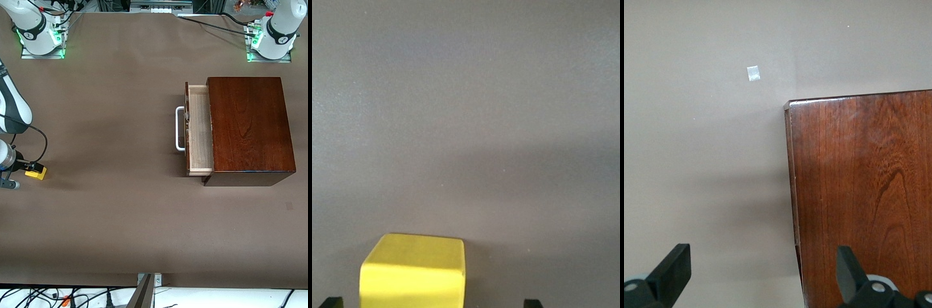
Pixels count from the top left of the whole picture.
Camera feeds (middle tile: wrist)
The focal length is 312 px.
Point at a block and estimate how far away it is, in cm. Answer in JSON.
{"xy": [413, 297], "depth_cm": 14.6}
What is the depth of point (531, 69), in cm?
17.3
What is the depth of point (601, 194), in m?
0.185
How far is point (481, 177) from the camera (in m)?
0.184
